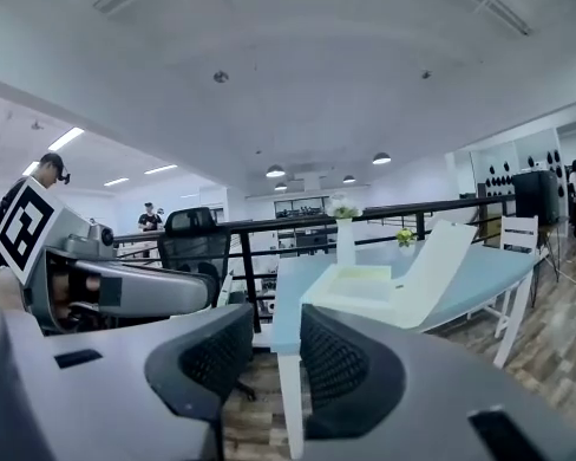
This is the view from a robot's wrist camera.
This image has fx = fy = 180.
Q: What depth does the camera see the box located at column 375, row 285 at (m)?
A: 0.61 metres
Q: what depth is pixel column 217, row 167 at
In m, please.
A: 4.21 metres
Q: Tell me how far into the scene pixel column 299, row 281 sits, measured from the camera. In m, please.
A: 0.75 metres
